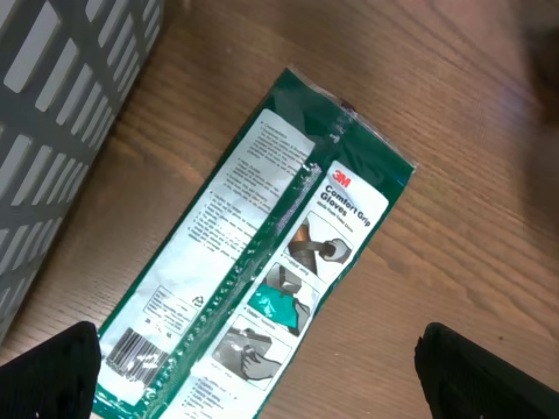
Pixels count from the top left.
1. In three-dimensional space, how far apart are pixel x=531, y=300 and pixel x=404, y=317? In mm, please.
Roughly 128 mm
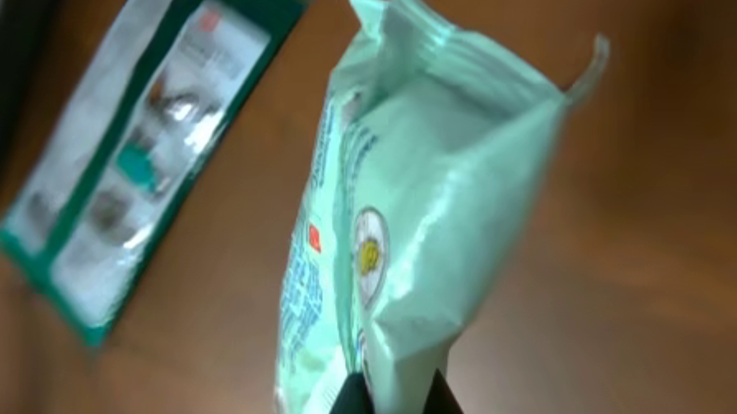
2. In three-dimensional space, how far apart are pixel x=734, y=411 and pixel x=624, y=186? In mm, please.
Roughly 124 mm
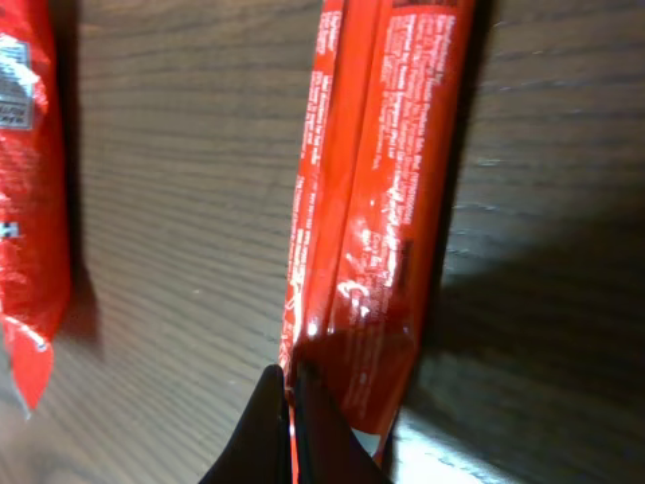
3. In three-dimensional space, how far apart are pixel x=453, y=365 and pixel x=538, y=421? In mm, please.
Roughly 17 mm
